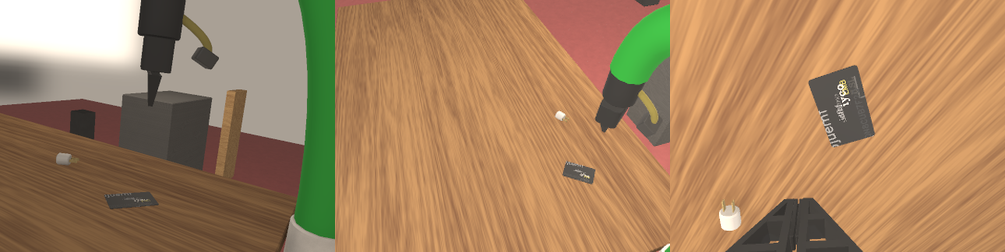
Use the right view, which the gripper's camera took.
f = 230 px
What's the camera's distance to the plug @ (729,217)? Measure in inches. 11.6 in
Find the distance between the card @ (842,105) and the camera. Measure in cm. 25.9 cm
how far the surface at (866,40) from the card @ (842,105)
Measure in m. 0.071 m
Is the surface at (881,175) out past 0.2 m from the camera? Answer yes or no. yes
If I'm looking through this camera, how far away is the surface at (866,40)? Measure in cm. 23.2 cm
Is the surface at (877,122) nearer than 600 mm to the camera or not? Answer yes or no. yes
